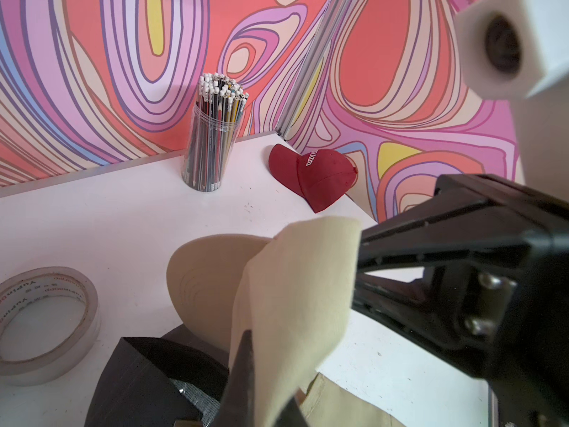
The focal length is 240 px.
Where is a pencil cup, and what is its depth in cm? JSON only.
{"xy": [212, 134], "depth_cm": 40.4}
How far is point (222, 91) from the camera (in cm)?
36.3
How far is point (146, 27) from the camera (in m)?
0.371
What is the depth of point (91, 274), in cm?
31.7
